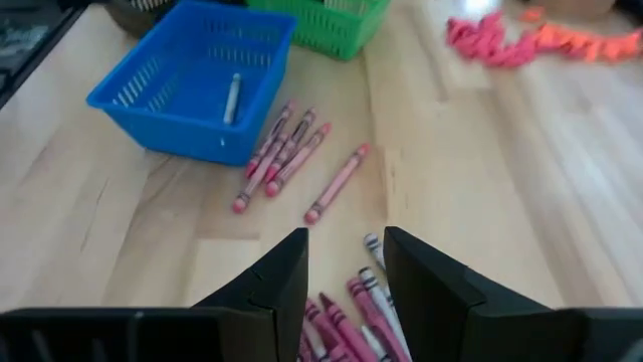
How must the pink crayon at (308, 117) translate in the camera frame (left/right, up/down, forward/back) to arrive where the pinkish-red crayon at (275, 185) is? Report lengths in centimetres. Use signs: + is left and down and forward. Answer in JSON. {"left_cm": 2.3, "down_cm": 6.1, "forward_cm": -4.8}
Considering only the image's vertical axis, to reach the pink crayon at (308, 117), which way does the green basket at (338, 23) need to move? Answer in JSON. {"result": "down"}
